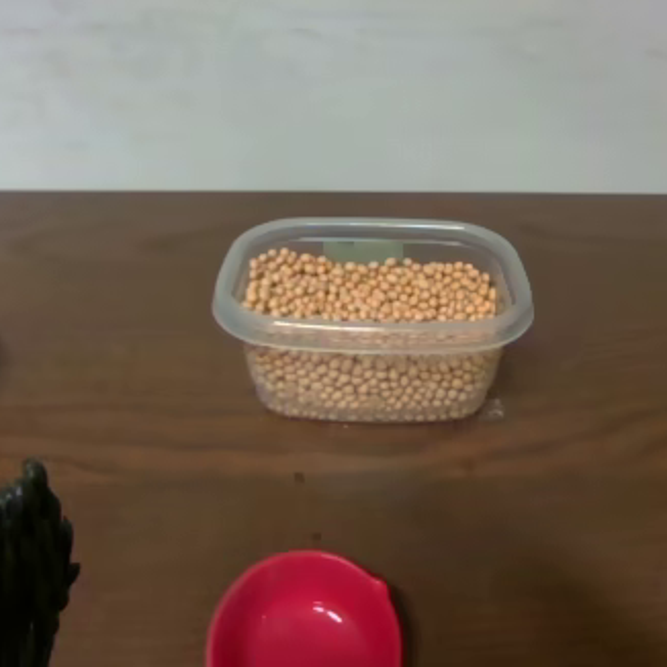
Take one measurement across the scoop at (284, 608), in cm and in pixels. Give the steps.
Physical size ≈ 5.9 cm
Endpoints: (217, 608), (391, 608)
Apparent size = 391 − 217 = 174 px
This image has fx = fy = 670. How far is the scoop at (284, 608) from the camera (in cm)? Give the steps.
Distance = focal length × physical size / apparent size = 670 × 5.9 / 174 = 22.7 cm
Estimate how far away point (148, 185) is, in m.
0.601
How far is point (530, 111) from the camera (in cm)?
58.9
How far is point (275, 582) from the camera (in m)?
0.236
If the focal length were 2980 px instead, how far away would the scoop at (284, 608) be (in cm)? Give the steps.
Distance = focal length × physical size / apparent size = 2980 × 5.9 / 174 = 101.0 cm
